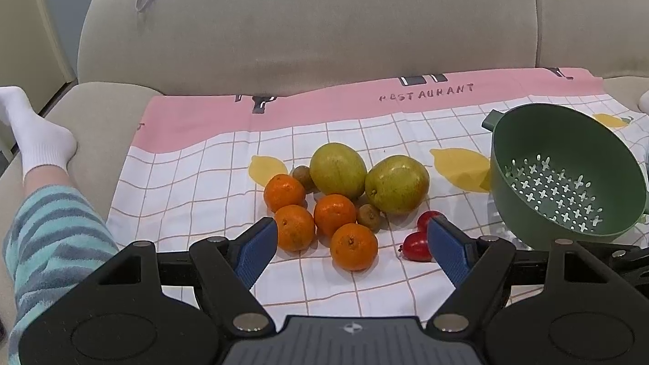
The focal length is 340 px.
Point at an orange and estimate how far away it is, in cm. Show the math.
Position in the image: (354, 246)
Endpoints: (330, 247), (377, 247)
Size in the image = 377 - 330 = 47 px
Real size ≈ 4.4 cm
Depth = focal length * real size / size in the image = 340 * 4.4 / 47 = 31.8 cm
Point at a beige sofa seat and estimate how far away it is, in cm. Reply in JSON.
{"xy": [102, 114], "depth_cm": 47.5}
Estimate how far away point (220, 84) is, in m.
0.58
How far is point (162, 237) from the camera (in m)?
0.35
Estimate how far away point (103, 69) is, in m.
0.54
